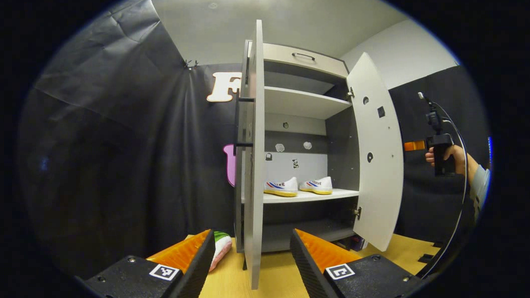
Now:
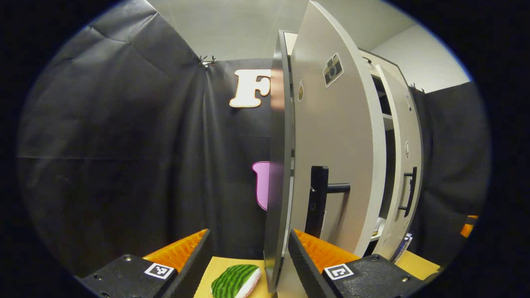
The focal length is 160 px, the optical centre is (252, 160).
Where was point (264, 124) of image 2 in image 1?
[234, 115]
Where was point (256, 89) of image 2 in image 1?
[229, 88]
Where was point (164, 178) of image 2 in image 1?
[150, 150]
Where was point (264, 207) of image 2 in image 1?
[233, 183]
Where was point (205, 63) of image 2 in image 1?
[189, 66]
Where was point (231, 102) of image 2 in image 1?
[208, 98]
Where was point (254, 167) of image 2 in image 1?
[225, 148]
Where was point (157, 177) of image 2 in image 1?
[144, 148]
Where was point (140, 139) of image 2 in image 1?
[137, 115]
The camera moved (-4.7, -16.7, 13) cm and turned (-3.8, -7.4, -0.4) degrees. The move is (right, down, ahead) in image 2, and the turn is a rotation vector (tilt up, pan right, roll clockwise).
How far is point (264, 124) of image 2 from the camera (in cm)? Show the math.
Same point in image 1: (234, 115)
Lens distortion: too large to triangulate
Depth ≈ 79.1 cm
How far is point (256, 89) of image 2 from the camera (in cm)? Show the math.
Same point in image 1: (229, 88)
Lens distortion: too large to triangulate
Depth ≈ 78.6 cm
